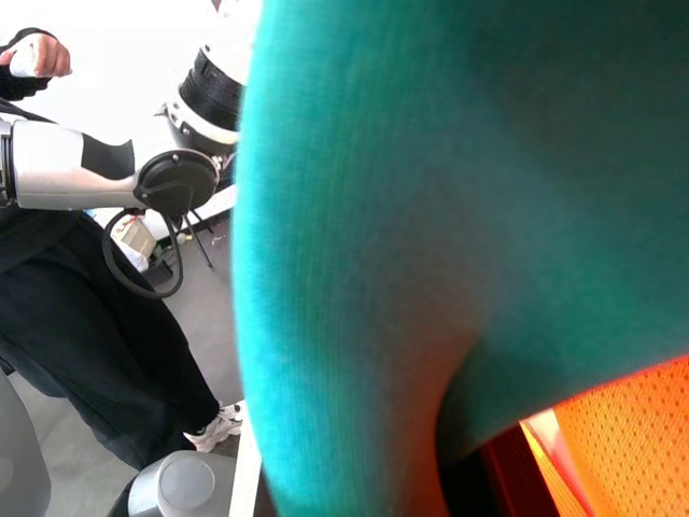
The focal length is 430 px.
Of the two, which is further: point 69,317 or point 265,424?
point 69,317

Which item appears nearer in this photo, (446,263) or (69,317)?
(446,263)

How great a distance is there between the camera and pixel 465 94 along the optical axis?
0.047m

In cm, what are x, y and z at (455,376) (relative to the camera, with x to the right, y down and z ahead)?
(1.7, 1.7, 6.0)

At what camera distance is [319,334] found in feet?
0.162

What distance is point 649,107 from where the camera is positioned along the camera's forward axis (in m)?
0.047

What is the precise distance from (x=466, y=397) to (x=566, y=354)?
0.015m

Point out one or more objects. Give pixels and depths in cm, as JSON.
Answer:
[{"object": "teal strap", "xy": [430, 217], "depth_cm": 5.1}]

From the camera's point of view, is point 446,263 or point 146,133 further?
point 146,133

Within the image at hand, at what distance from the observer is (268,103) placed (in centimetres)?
4.5

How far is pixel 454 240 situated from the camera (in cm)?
5.3

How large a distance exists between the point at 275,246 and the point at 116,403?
971mm

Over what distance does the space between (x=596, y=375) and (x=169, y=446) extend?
40.41 inches

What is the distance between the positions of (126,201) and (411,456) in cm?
32.7

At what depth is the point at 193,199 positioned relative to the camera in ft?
1.103

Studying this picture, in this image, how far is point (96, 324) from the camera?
82.5 cm

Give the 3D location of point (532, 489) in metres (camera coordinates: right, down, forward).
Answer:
(0.029, 0.034, 0.062)

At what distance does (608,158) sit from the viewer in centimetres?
5.0
